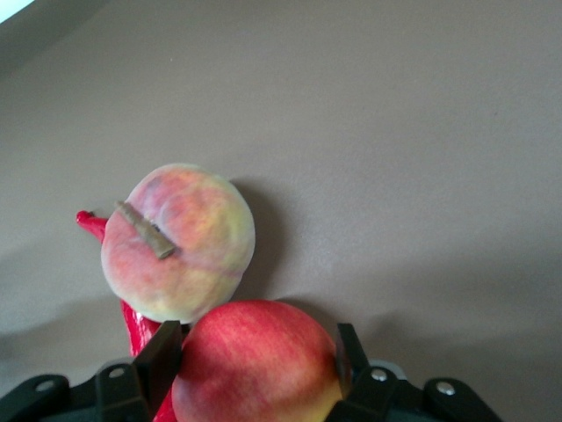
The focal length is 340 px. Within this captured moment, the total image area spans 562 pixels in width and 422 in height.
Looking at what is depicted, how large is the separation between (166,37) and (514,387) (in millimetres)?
302

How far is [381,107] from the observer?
193 mm

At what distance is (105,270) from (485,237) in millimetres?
187

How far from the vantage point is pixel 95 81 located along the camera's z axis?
26.7cm

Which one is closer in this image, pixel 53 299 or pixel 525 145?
pixel 525 145

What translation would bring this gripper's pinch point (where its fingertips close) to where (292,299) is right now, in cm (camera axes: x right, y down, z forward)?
(1.6, -0.9, 3.3)

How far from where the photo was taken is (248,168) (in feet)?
0.708

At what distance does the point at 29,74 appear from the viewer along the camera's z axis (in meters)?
0.292

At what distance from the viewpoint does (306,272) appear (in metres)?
0.196

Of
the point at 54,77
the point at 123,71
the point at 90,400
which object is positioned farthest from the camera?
the point at 54,77

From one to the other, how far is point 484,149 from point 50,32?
1.137 feet

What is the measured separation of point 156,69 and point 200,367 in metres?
0.210

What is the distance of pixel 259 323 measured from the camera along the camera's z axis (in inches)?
5.73

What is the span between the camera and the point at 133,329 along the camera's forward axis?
0.191 metres

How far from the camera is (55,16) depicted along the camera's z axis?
0.948 ft

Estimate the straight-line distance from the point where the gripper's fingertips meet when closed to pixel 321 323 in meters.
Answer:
0.042

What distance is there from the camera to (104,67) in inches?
10.47

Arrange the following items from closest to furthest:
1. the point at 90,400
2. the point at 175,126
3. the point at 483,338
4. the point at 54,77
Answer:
the point at 90,400
the point at 483,338
the point at 175,126
the point at 54,77

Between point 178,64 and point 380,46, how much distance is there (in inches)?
5.51

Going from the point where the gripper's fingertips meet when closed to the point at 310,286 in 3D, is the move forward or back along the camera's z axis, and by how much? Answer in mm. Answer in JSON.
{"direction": "forward", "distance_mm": 31}

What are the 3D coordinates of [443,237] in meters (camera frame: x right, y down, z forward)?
(0.083, 0.013, 0.176)

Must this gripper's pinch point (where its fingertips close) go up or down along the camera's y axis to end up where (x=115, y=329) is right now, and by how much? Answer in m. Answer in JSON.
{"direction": "down", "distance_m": 0.022}

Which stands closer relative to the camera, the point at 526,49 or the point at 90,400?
the point at 90,400

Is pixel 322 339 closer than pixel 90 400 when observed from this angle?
No

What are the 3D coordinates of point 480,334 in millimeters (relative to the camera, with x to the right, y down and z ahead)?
(97, 60, 165)

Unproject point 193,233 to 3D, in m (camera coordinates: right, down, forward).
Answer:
(-0.040, 0.009, 0.151)

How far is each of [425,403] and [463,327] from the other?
81 millimetres
